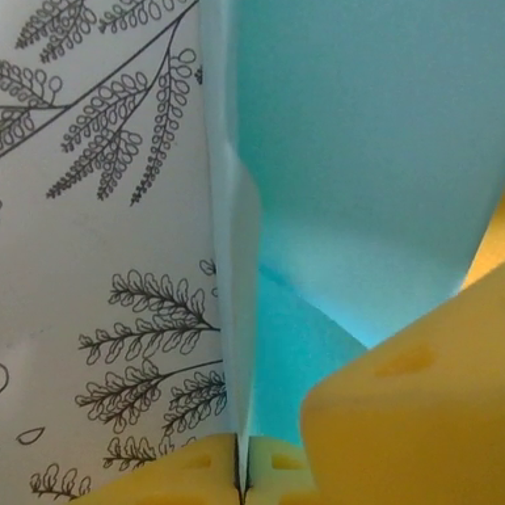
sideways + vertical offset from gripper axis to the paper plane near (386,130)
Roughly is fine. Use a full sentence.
The in-plane displacement from the gripper axis to the paper plane near (386,130) amounts to 3cm to the right and 5cm up.
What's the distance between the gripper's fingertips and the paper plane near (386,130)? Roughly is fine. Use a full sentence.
The paper plane near (386,130) sits 7cm from the gripper's fingertips.
